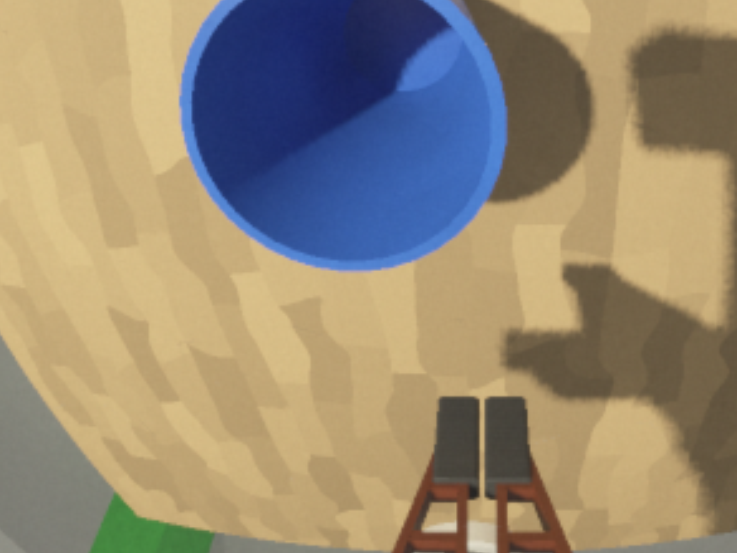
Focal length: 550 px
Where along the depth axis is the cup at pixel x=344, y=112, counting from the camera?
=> Around 6.8 inches.
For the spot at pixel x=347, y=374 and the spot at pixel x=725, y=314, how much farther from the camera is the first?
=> by 2.7 inches
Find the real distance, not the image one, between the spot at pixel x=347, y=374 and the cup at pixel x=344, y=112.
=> 6.5 inches or so.
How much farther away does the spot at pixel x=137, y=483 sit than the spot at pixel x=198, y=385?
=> About 4.5 inches further away.
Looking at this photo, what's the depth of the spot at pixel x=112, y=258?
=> 11.1 inches, roughly.
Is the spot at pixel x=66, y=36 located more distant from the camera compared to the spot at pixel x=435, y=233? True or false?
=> True.
